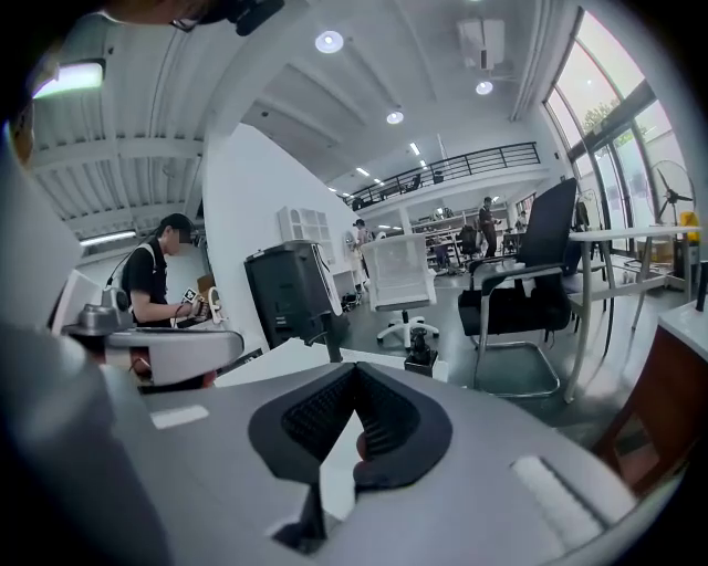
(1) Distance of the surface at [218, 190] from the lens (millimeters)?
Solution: Around 1098 millimeters
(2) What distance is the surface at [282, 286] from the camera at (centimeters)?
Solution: Around 125.1 centimeters
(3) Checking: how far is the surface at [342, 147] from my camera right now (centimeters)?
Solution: Around 502.2 centimeters
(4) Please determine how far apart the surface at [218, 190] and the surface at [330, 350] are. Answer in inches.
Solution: Around 63.7 inches
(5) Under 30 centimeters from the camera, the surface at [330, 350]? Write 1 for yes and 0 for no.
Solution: 0
